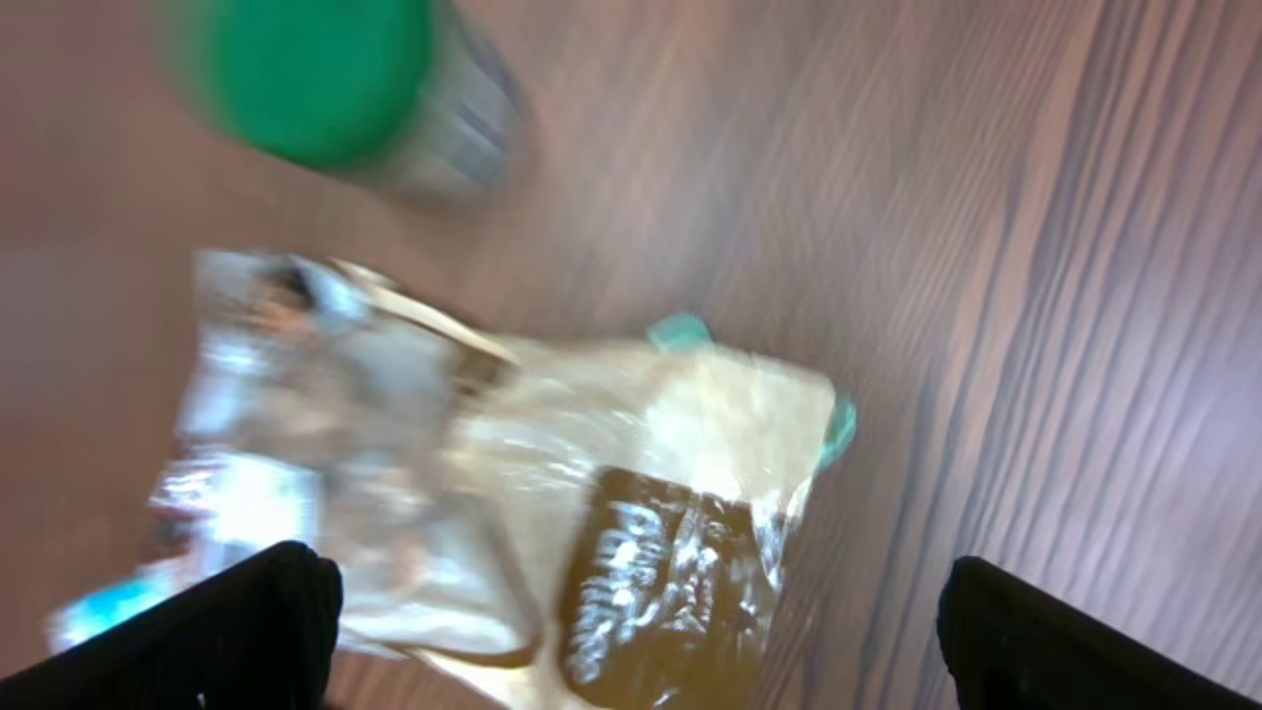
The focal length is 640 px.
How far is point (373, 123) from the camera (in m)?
0.159
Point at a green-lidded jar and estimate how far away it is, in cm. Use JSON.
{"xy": [361, 87], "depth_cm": 15.9}
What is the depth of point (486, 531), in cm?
21.7
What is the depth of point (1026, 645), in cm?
7.5
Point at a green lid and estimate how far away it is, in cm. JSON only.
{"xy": [318, 66], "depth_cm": 16.1}
